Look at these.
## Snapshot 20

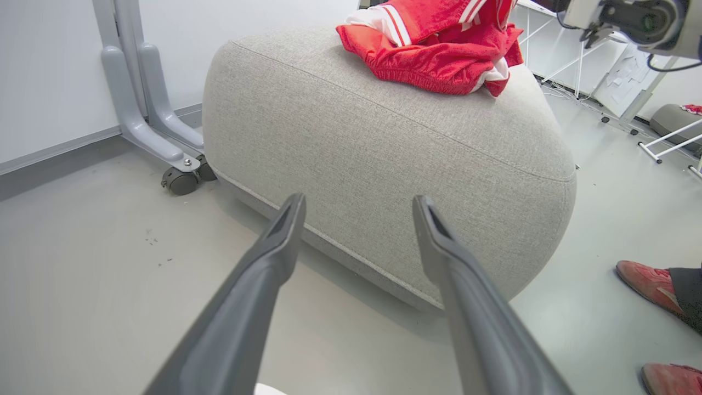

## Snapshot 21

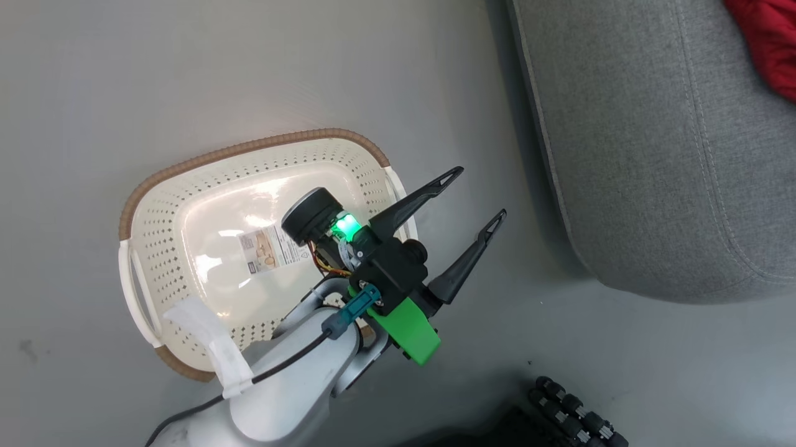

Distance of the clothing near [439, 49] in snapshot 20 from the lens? Around 29.9 centimeters.
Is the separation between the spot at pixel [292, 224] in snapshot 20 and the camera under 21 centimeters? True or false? True.
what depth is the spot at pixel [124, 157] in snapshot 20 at Around 58.8 centimeters.
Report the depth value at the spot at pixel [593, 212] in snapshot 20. Around 93.3 centimeters.
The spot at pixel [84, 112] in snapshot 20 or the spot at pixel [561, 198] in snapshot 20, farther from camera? The spot at pixel [84, 112] in snapshot 20.
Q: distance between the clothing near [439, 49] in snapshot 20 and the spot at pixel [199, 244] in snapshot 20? Around 48.2 centimeters.
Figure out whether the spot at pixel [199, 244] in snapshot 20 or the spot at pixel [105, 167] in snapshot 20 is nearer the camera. The spot at pixel [199, 244] in snapshot 20.
